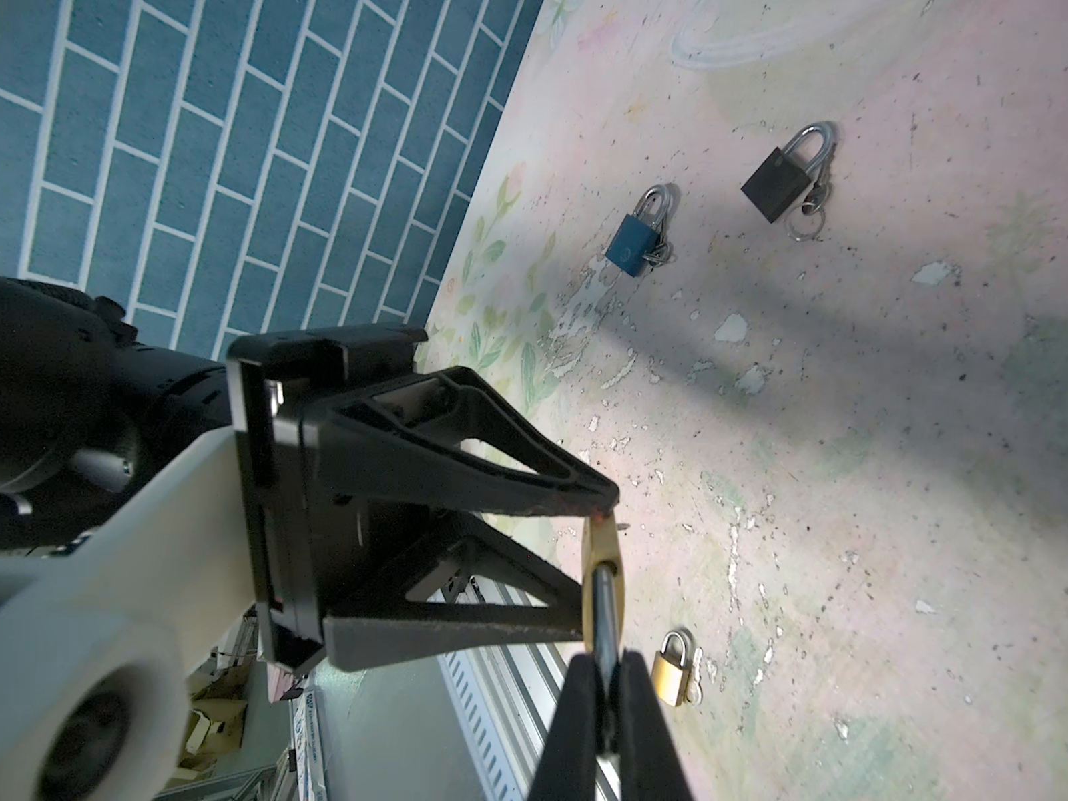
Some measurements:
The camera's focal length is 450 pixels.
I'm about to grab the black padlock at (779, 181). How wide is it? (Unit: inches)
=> 1.2 inches
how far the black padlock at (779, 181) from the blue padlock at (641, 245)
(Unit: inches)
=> 4.1 inches
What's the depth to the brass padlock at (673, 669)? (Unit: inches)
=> 10.0 inches
